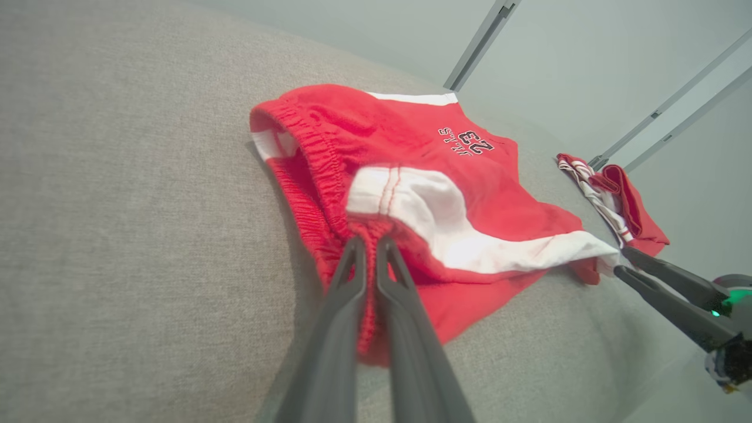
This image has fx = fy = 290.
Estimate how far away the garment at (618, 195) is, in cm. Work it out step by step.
Real span ≈ 5.3 cm
Opposite edges: (598, 211), (632, 185)
Apparent span = sqrt((632 - 598)^2 + (211 - 185)^2) = 43 px
Depth = focal length * real span / apparent span = 290 * 5.3 / 43 = 35.7 cm
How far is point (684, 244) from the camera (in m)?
0.96
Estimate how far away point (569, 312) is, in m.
0.24
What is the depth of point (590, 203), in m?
0.40
